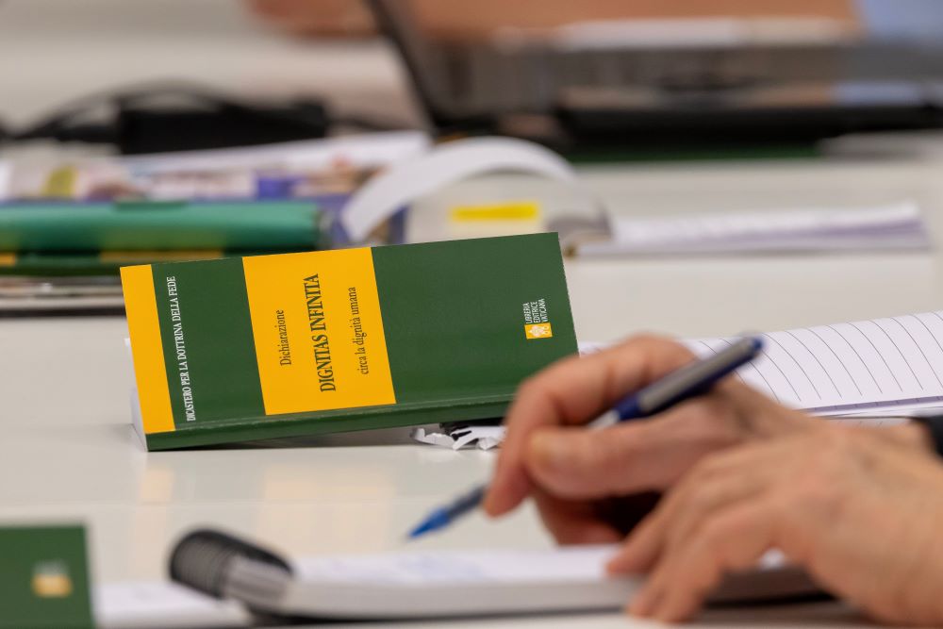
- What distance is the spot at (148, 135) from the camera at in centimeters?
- Approx. 136.3 cm
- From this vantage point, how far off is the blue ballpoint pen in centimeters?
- Approx. 70.3 cm
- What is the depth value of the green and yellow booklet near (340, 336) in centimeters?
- Approx. 83.0 cm
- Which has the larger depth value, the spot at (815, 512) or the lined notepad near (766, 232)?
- The lined notepad near (766, 232)
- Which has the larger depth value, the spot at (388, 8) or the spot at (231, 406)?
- The spot at (388, 8)
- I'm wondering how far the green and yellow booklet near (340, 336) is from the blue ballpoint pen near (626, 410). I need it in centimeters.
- Approx. 16.4 cm
